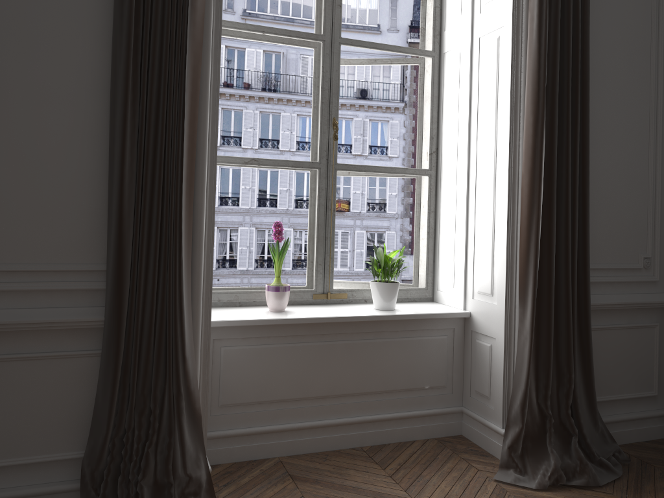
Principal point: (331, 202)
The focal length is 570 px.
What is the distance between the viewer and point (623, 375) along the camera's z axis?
3.18m

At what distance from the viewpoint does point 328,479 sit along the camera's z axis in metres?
2.61

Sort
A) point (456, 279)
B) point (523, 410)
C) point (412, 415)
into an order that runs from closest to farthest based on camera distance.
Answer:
point (523, 410), point (412, 415), point (456, 279)

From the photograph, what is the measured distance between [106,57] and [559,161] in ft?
7.14

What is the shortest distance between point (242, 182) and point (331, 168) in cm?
290

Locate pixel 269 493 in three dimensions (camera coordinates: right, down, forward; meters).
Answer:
(-0.27, 1.25, 2.46)

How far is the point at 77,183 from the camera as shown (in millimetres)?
2225

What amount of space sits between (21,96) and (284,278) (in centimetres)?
424

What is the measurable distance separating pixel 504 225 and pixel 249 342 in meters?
1.41

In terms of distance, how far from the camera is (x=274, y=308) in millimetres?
2974

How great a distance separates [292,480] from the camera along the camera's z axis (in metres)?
2.59

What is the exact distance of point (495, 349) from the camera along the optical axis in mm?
2979

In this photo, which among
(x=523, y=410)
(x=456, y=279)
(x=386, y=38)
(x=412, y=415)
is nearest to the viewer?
(x=523, y=410)

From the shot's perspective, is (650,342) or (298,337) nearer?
(298,337)

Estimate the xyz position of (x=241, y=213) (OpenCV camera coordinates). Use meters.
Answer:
(-0.95, 0.11, 6.03)

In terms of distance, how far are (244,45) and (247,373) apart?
13.6 ft

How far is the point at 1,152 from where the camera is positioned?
213cm

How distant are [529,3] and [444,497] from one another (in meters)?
2.35

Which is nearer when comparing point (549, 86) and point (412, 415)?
point (549, 86)

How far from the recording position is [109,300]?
7.10 ft

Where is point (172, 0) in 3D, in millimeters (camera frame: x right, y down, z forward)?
(-634, -799, 2272)

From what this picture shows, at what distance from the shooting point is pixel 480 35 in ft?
10.5

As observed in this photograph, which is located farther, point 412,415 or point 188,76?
point 412,415
